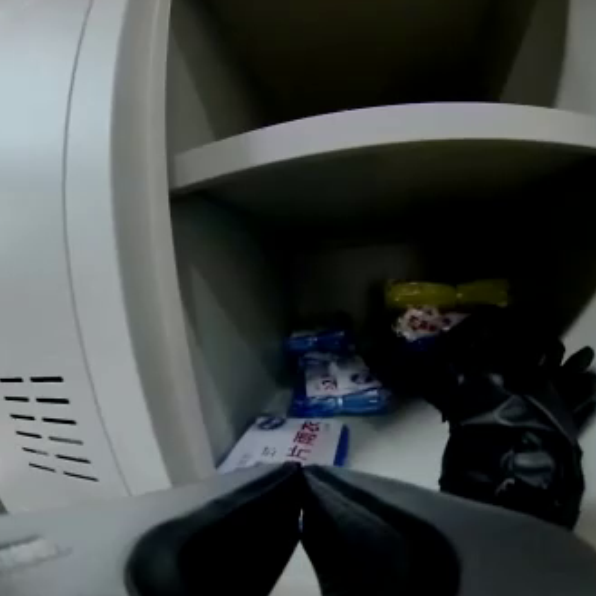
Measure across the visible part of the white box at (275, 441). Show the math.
True span ≈ 8.6 cm
Edges: (236, 445), (348, 436)
Span in the image = √((348 − 236)² + (445 − 436)²) = 112 px
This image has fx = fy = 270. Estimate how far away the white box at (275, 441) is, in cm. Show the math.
Distance from the camera = focal length × true span ÷ span in the image = 270 × 8.6 ÷ 112 = 20.7 cm
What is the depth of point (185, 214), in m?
0.170
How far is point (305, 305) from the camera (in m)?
0.492
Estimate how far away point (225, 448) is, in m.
0.198
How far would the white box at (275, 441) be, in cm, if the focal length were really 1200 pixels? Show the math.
Distance from the camera = focal length × true span ÷ span in the image = 1200 × 8.6 ÷ 112 = 92.1 cm
